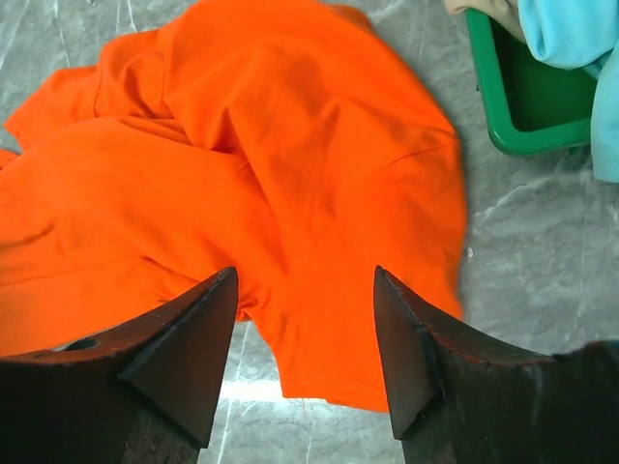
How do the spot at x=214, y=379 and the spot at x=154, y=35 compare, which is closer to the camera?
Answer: the spot at x=214, y=379
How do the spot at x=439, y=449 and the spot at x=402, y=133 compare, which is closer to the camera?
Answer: the spot at x=439, y=449
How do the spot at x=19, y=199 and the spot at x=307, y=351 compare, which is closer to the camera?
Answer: the spot at x=307, y=351
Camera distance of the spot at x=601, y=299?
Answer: 24.1 centimetres
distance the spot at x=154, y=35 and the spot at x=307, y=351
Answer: 33.1 centimetres
